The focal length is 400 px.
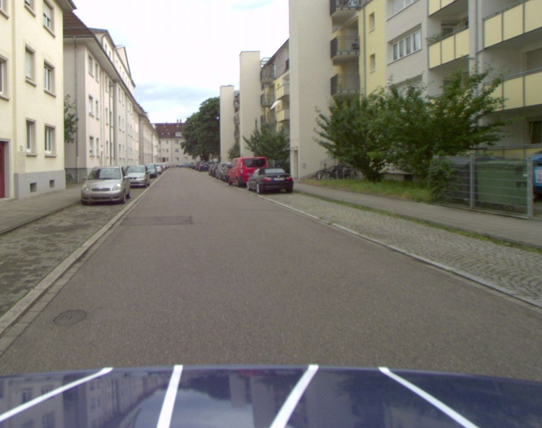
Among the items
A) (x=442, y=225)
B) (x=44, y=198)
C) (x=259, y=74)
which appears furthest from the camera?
(x=259, y=74)

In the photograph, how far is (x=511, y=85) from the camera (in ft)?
58.8

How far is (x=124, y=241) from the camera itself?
822 cm

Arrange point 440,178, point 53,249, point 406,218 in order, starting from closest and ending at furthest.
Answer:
1. point 53,249
2. point 406,218
3. point 440,178

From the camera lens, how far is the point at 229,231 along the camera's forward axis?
9634 mm

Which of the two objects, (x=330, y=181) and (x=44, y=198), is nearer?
(x=44, y=198)

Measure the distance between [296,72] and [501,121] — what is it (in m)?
14.9

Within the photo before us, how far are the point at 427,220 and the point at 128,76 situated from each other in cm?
4494

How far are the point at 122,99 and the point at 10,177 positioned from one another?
3011cm

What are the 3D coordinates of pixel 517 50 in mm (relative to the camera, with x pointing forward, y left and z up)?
(19240, -10177, 7071)

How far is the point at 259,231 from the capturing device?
32.5 ft

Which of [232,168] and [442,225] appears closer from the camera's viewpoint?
[442,225]

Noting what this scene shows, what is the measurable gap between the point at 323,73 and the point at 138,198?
1845cm

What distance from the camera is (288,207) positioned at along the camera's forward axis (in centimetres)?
1585

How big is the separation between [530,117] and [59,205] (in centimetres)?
1966

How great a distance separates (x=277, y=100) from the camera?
51.5 meters

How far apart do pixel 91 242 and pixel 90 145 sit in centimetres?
2165

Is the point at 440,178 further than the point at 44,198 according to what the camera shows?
No

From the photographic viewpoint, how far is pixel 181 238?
8.76m

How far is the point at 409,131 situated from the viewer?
17043mm

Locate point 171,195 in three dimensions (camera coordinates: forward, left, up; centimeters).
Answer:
(1956, 506, 88)

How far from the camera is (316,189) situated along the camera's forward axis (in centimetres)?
2245

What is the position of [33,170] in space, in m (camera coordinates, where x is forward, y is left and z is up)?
(15.18, 10.06, 1.75)
